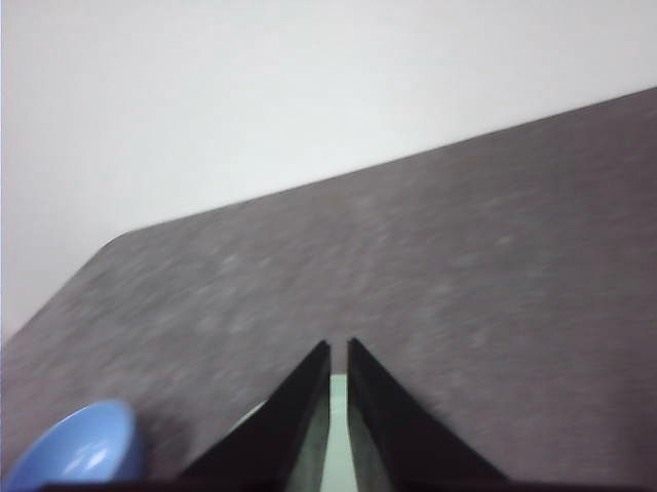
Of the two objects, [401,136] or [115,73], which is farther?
[115,73]

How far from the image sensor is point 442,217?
1.849ft

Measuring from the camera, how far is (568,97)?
0.63m

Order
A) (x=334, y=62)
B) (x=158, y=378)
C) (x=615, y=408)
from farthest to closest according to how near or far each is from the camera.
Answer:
(x=334, y=62), (x=158, y=378), (x=615, y=408)

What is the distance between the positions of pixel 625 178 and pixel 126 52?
726 millimetres

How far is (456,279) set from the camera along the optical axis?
468mm

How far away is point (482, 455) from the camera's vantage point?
12.54 inches

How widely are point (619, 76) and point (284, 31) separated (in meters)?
0.45

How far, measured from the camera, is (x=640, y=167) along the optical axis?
490mm

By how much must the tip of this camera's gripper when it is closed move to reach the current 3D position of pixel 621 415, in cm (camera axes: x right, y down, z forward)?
(18.4, 8.2, 17.9)

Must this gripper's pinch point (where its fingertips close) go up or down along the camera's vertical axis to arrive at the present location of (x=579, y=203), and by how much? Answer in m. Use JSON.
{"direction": "up", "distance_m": 0.073}

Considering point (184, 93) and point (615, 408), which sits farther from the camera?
point (184, 93)

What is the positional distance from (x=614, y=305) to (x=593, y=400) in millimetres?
89

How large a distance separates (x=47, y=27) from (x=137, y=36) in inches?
6.28

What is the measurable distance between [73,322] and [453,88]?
0.69 meters

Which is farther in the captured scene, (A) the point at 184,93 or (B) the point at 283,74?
(A) the point at 184,93

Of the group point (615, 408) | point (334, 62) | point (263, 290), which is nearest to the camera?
point (615, 408)

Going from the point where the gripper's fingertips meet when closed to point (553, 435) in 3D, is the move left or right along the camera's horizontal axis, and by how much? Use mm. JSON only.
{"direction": "right", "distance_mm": 144}

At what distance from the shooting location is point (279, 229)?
72.1 centimetres

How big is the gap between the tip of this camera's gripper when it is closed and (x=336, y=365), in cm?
32.7

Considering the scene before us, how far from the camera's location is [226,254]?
2.375 feet

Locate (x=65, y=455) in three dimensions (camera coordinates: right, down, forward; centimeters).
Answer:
(-26.3, 20.5, 44.9)

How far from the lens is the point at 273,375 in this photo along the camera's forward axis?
0.46 meters

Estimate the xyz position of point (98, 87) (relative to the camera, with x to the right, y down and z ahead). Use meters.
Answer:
(-0.407, -0.268, 0.793)

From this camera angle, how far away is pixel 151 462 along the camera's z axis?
1.440ft

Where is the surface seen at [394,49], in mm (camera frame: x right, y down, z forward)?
(80, -271, 643)

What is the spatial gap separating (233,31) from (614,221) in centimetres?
56.0
